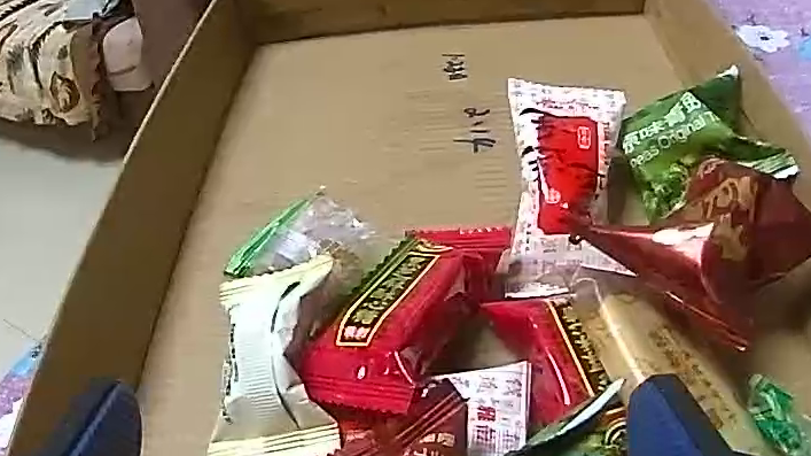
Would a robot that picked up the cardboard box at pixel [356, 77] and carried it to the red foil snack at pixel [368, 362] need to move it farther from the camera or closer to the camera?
Closer.
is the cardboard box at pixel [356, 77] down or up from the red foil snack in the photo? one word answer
Up.
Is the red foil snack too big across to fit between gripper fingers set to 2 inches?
No.
